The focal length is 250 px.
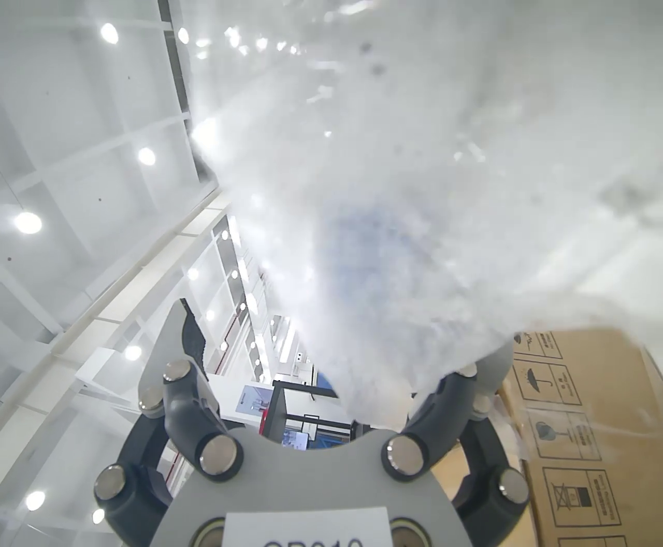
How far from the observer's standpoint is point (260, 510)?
0.160 ft

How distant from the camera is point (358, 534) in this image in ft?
0.144

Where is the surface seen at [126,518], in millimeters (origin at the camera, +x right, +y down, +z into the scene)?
(-50, 64, 54)

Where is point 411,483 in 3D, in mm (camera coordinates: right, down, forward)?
(19, 49, 52)

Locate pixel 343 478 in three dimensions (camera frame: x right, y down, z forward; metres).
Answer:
(0.004, 0.049, 0.054)

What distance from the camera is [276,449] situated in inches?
2.45

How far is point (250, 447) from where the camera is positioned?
0.207 ft

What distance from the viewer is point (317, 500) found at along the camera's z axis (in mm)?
50

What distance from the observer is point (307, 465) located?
0.057 metres

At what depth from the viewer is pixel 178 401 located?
0.241 ft

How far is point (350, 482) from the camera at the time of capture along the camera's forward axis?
0.175ft

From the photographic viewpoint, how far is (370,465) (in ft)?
0.186
